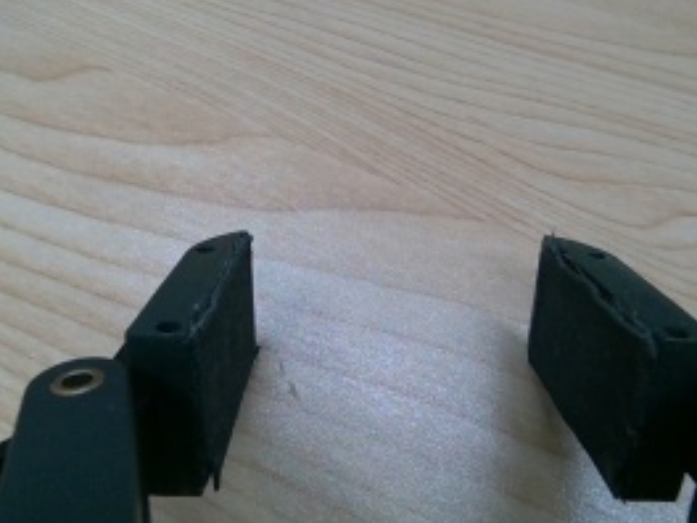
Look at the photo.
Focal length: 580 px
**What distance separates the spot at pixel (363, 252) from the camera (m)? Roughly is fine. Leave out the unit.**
0.12

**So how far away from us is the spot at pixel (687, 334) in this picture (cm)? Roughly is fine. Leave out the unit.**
7

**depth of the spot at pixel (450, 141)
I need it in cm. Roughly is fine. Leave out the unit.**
14

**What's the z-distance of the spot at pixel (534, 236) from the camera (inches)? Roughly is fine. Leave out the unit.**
5

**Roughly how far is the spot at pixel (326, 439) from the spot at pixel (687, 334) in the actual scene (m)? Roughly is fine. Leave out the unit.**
0.06

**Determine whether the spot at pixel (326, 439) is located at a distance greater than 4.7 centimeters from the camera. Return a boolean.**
true

